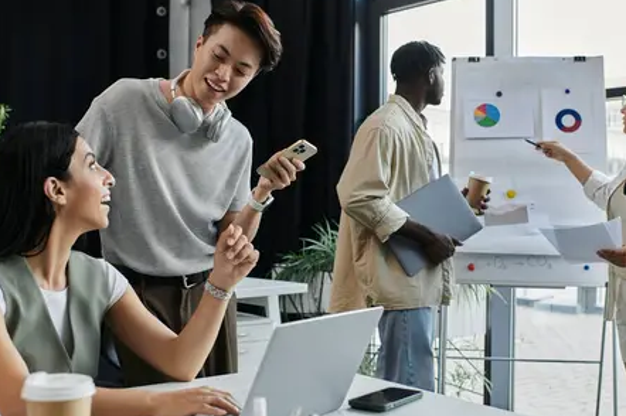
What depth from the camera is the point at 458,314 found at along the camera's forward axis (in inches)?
144

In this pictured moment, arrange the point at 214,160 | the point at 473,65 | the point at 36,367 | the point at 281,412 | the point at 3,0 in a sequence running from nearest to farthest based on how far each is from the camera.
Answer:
the point at 281,412 < the point at 36,367 < the point at 214,160 < the point at 473,65 < the point at 3,0

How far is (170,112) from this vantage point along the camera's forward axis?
201cm

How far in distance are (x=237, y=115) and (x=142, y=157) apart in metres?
2.51

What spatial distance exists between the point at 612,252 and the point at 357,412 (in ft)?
4.51

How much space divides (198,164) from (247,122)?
2424 mm

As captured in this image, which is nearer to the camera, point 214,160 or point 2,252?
point 2,252

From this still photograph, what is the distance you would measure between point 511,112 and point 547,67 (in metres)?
0.20

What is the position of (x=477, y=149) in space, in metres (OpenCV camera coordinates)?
(0.60, -0.21, 3.14)

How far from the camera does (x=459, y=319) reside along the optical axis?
12.0 feet

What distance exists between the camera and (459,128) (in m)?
3.16

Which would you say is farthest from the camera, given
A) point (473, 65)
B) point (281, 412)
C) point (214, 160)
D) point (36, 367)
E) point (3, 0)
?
point (3, 0)

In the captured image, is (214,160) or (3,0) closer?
(214,160)

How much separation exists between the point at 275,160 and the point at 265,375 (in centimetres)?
75

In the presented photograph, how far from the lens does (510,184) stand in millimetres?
3098

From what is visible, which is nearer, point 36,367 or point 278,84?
point 36,367

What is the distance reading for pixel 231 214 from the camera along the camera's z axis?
6.92ft

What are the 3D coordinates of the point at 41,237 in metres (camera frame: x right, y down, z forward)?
(-0.50, 0.05, 1.61)

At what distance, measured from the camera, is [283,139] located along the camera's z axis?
428cm

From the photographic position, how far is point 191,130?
2008 millimetres

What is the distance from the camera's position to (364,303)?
2.73 metres

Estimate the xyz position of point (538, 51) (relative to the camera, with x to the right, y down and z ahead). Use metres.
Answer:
(0.94, -0.65, 3.59)

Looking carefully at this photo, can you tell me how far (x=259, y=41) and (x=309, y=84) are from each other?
7.18 feet
